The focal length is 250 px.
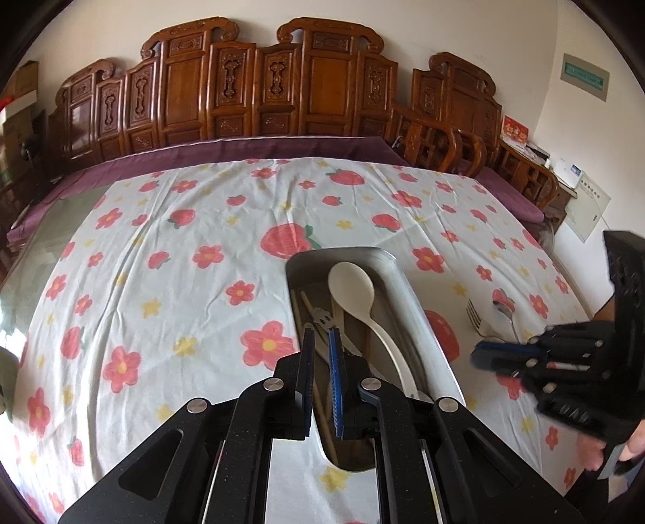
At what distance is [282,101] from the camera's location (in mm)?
935

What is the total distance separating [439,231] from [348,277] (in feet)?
0.816

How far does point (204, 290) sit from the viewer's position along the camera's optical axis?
272mm

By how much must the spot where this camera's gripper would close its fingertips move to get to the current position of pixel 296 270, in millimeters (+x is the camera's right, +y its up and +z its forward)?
(-26, 39, 131)

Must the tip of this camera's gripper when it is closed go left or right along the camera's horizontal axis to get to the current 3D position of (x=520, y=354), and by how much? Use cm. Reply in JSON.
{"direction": "right", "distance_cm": 13.8}

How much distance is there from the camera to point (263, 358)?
0.745 feet

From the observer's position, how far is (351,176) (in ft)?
1.682

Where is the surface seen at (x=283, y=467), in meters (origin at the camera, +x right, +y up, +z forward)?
(-0.032, -0.161, 0.159)

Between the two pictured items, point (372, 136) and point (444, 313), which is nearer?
point (444, 313)

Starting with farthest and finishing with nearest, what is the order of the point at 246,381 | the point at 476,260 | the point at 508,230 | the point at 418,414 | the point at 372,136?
the point at 372,136, the point at 508,230, the point at 476,260, the point at 246,381, the point at 418,414

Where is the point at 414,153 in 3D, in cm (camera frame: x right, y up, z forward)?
(38.3, 50.0, 89.0)

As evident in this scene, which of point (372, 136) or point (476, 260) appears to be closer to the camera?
point (476, 260)

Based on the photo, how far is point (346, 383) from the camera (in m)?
0.082

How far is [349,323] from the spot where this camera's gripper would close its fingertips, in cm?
13.6

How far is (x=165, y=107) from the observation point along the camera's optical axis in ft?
2.657

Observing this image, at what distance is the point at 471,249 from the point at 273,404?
0.434 m

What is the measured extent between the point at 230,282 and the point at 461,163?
3.112 feet

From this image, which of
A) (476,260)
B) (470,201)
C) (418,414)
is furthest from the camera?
(470,201)

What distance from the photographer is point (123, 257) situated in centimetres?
28.9

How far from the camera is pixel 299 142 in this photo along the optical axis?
935mm

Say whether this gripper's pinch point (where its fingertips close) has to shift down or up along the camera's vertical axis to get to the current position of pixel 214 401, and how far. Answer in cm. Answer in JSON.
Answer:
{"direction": "down", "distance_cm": 8.1}

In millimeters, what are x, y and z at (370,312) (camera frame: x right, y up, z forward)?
(55, -43, 277)

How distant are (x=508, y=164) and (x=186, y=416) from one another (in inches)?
69.13

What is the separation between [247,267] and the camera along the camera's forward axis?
0.304 metres

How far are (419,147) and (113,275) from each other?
3.436 ft

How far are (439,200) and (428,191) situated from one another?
39 mm

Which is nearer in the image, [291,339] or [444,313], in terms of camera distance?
[291,339]
